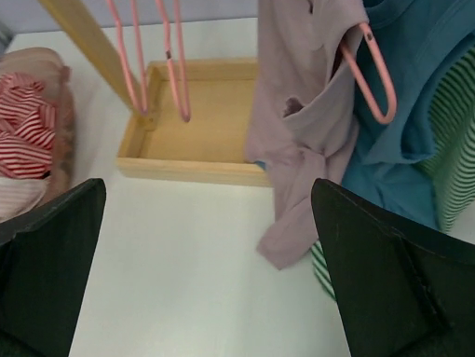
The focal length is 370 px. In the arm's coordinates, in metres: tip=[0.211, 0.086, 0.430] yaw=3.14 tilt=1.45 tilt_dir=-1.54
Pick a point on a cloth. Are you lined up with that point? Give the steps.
Cloth: at (304, 130)
Spot straight below the gripper: (288, 317)
Offset right in the picture ≈ 0.053 m
Offset up in the picture ≈ 0.163 m
Picture right, in the arm's axes = (cos(yaw), sin(yaw)) = (cos(3.14), sin(3.14)) = (-1.000, 0.002)
Picture up, in the arm's axes = (-sin(yaw), cos(yaw)) = (-0.002, -1.000)
Move = offset right × picture right + offset up × picture up = 0.053 × (-1.000, 0.002) + 0.163 × (-0.002, -1.000) = (-0.053, -0.163) m
Goal = tip + move = (0.211, 0.086) + (-0.053, -0.163) = (0.158, -0.077) m
Length of the move = √((-0.053)² + (-0.163)²) = 0.171 m
Lined up (within 0.02 m)? 0.171 ≥ 0.02, so no
